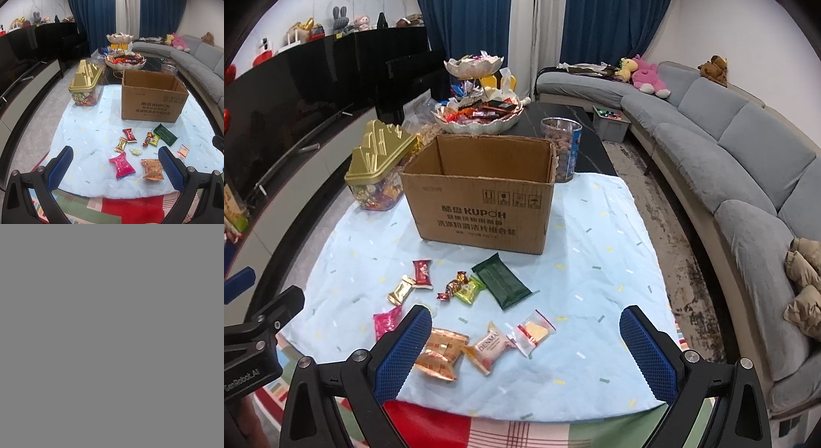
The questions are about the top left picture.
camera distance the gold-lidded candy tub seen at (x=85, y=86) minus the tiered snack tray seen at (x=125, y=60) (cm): -18.8
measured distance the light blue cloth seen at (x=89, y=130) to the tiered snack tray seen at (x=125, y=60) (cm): 48.1
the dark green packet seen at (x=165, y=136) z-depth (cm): 33.7
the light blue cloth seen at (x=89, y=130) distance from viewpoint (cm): 38.6
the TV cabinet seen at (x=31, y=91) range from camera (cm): 98.6
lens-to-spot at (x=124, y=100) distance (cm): 34.6
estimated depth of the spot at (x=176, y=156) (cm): 28.4
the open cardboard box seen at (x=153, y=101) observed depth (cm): 33.0
